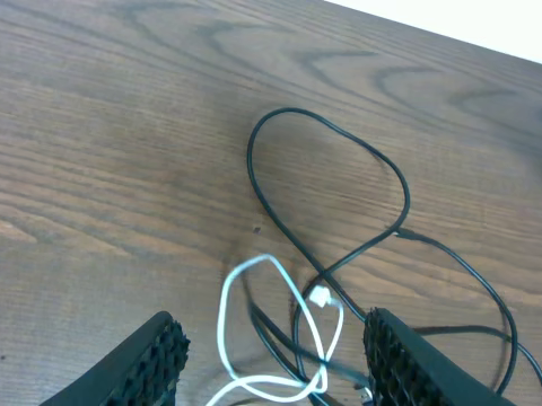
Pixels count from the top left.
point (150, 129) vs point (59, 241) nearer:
point (59, 241)
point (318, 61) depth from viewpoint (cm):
42
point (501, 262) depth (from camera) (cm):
38
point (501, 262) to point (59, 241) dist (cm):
42
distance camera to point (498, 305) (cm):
36
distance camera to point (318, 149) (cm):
38
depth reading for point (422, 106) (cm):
43
